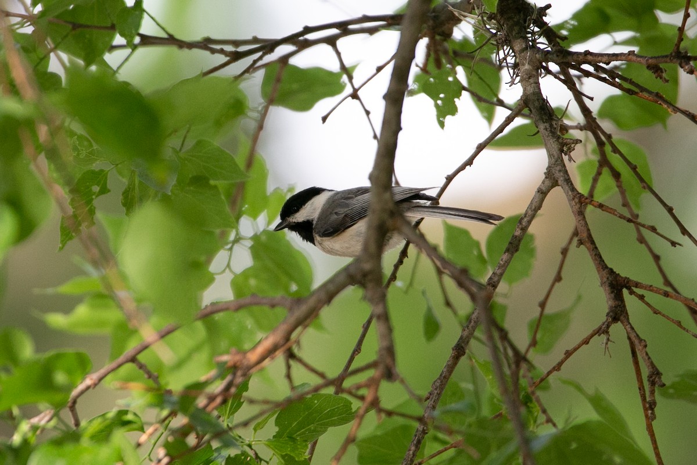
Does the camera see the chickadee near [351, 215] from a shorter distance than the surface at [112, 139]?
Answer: no
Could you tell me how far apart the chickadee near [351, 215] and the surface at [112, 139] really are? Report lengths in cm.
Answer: 24.0
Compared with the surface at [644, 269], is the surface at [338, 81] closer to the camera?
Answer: yes
